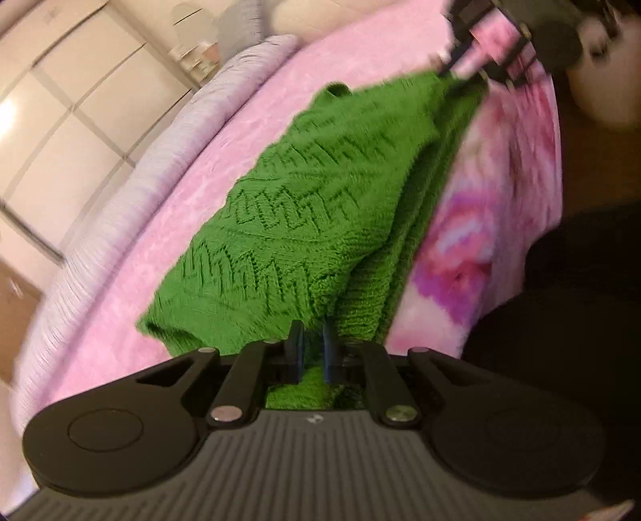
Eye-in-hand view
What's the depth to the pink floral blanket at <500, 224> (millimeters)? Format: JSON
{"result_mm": 170}
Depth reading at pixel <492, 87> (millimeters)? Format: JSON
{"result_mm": 227}
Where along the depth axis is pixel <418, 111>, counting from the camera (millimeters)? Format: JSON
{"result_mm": 222}
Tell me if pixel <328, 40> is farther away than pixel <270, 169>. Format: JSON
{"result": true}
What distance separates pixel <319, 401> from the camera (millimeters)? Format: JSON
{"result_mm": 136}
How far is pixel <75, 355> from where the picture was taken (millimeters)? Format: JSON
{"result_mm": 641}
